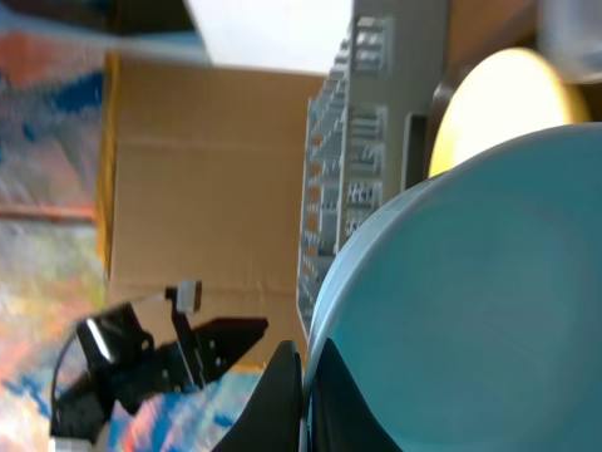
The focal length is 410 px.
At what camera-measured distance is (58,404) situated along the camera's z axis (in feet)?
1.62

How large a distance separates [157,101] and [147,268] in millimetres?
453

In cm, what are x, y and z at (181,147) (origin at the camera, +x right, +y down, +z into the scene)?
(-32.2, -21.2, 109.5)

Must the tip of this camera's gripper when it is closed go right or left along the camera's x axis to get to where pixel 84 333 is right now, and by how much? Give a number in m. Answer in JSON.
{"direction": "left", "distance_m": 0.270}

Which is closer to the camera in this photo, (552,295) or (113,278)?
(552,295)

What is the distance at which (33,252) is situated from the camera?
110.2 centimetres

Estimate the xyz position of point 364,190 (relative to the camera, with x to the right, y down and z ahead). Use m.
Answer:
(0.067, -0.038, 0.429)

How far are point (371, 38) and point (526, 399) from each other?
0.39 m

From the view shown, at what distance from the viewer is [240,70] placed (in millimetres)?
1090

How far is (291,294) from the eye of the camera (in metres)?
1.12

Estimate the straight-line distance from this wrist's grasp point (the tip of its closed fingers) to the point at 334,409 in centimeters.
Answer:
3.4

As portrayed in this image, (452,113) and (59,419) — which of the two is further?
(59,419)

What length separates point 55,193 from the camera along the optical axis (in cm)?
109.7

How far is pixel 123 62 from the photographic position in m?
1.09

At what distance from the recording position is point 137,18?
1075 millimetres

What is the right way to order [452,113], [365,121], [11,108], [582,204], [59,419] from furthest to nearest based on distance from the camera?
[11,108] > [59,419] > [365,121] > [452,113] > [582,204]

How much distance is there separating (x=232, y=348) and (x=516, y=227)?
426 mm

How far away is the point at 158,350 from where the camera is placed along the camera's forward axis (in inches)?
20.33

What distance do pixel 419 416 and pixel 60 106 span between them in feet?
4.06

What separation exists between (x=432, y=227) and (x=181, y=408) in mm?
1200

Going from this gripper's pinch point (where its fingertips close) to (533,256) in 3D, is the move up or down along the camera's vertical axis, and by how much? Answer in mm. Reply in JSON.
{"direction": "up", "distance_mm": 25}

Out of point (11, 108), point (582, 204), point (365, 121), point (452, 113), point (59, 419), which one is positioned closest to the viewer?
point (582, 204)

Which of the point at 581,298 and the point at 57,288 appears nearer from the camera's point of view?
the point at 581,298

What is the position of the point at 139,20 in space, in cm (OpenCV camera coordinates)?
(-43.1, -55.0, 107.8)

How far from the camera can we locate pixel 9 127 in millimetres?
1085

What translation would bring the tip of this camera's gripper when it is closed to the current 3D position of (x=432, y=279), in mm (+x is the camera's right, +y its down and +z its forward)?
(39, -19, 25)

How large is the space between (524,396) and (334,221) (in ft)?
2.45
